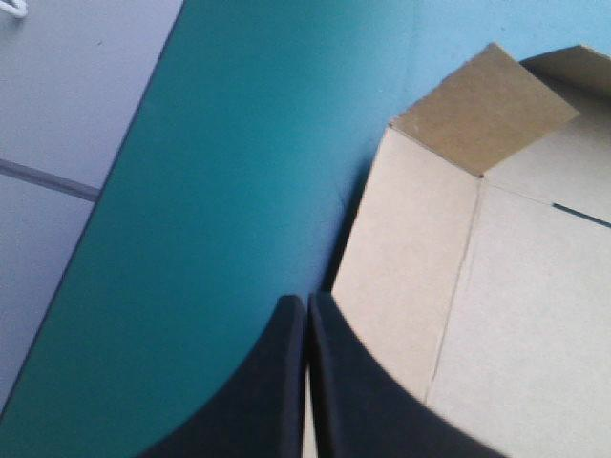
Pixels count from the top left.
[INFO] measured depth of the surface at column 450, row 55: 38 cm.
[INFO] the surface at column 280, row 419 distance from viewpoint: 7 cm.
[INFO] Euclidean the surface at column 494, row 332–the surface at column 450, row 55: 22 cm.
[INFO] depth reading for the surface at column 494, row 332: 35 cm.
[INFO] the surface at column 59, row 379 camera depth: 32 cm.
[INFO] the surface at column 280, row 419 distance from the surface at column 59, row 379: 31 cm.
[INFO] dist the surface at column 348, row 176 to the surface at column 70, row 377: 24 cm.
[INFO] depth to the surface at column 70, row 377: 32 cm.
